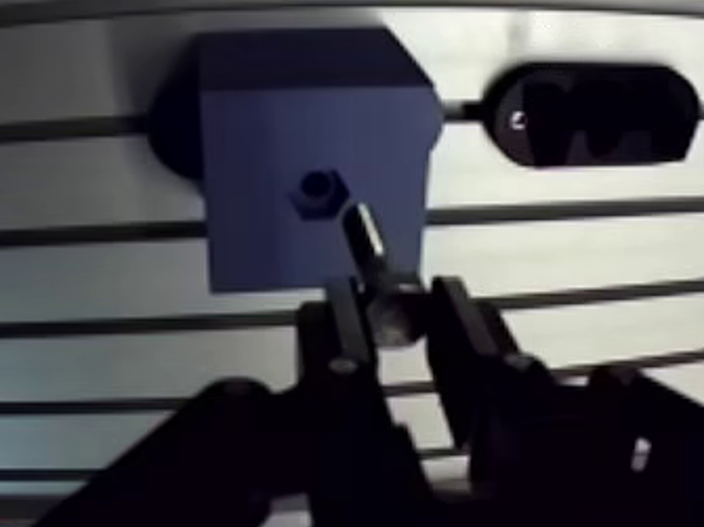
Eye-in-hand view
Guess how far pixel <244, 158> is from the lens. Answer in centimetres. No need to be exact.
25 cm

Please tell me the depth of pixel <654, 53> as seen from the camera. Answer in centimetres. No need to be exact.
33 cm

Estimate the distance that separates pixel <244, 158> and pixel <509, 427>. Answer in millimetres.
154 mm

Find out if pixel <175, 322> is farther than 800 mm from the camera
no

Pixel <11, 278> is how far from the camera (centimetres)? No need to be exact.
34 cm

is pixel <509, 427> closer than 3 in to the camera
no

